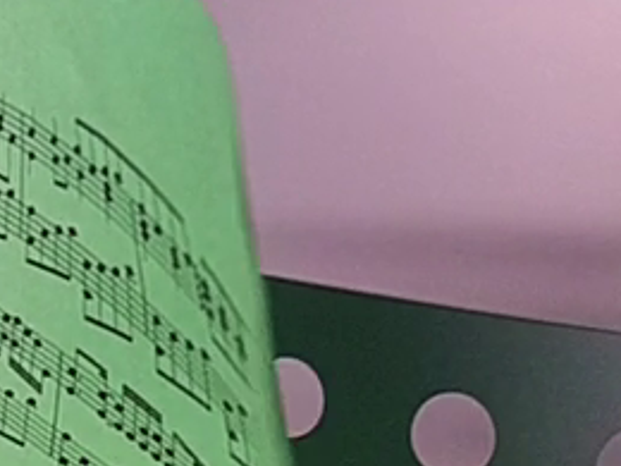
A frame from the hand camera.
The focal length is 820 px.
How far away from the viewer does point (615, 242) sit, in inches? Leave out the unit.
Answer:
20.4
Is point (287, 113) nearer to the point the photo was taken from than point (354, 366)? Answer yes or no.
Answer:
No.
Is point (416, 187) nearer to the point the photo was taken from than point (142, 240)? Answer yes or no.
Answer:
No.
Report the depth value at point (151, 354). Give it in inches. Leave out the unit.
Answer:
4.8
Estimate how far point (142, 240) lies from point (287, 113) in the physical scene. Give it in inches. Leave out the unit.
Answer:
21.5
